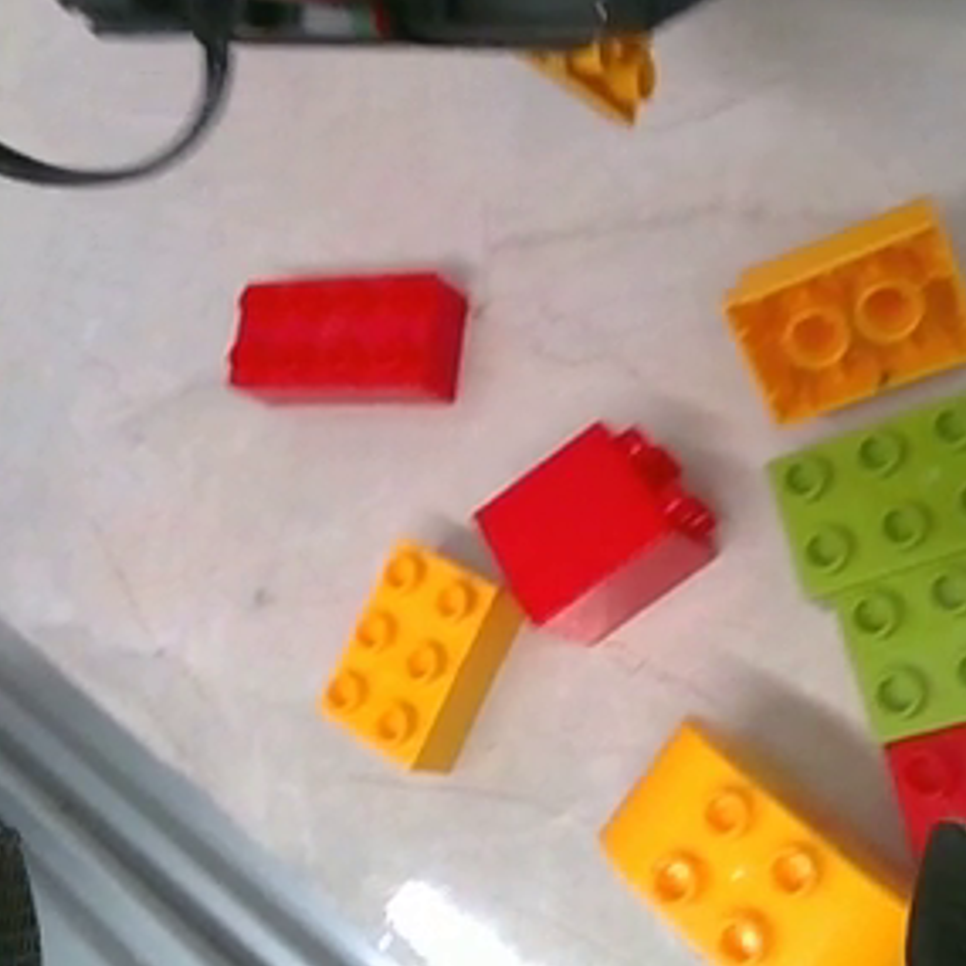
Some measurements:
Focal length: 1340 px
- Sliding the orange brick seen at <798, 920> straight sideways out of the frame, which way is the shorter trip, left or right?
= right
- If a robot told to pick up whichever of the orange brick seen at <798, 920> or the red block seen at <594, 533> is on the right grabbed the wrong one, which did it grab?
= the red block
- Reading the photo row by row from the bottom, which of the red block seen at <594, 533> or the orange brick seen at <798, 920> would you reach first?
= the orange brick
